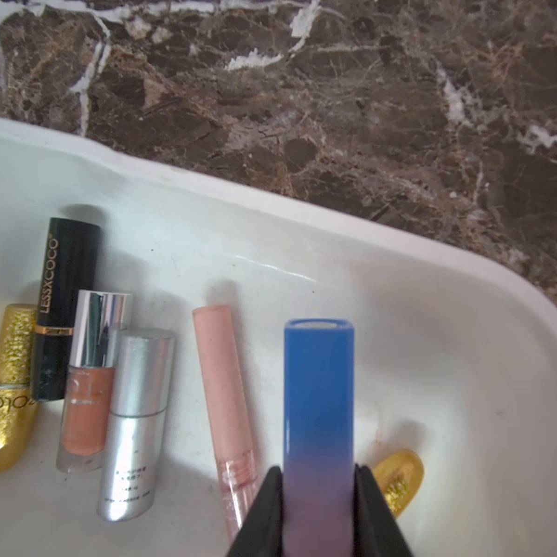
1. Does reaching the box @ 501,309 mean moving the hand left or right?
To bring the tool in line with the box @ 501,309, nudge it right.
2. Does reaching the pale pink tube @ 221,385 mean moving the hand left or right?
To bring the tool in line with the pale pink tube @ 221,385, nudge it left.
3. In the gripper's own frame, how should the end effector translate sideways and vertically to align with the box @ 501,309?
To center the box @ 501,309 on the tool axis, the gripper moves 2.1 inches to the right and 1.6 inches up.
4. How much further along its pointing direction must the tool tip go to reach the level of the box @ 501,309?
To be level with the box @ 501,309, the gripper must still advance 0.6 inches.
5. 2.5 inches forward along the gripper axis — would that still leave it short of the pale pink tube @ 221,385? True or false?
false
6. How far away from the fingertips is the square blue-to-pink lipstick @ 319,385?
The square blue-to-pink lipstick @ 319,385 sits 1.1 inches from the gripper's fingertips.
